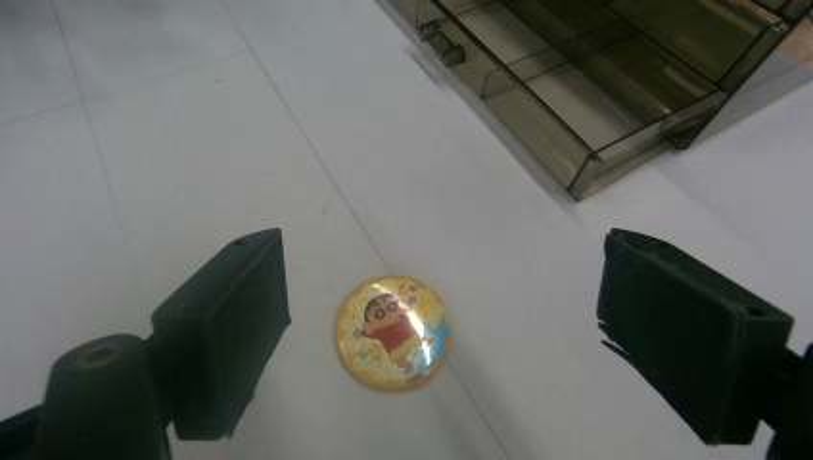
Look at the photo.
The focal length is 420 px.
I need the width of the round badge at (394, 340).
roughly 43 mm
what depth is the round badge at (394, 340) at
Somewhere near 156 mm.
